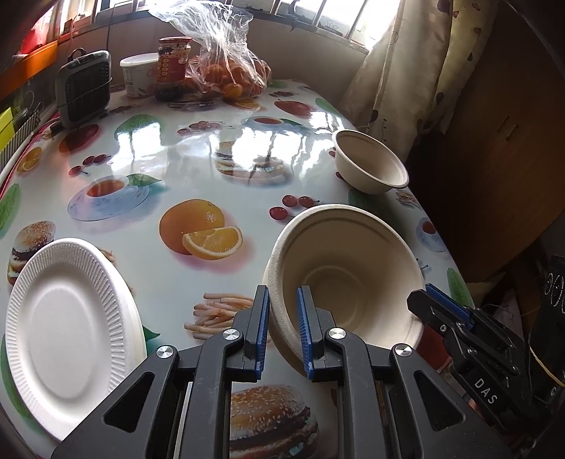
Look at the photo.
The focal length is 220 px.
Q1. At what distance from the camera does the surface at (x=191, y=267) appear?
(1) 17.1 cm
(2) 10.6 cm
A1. 1

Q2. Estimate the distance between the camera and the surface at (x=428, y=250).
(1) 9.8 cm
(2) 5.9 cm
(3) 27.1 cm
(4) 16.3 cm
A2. 3

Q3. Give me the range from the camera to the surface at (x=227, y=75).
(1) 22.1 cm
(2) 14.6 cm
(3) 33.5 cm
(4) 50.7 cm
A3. 3

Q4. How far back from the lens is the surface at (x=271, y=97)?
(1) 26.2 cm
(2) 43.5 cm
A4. 2

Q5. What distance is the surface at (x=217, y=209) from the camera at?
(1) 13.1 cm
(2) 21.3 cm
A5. 2

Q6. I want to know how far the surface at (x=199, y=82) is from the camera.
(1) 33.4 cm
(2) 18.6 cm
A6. 1

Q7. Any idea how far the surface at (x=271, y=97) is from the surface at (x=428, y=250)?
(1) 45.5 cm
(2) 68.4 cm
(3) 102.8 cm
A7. 1

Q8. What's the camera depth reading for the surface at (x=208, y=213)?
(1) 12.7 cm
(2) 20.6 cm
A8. 2

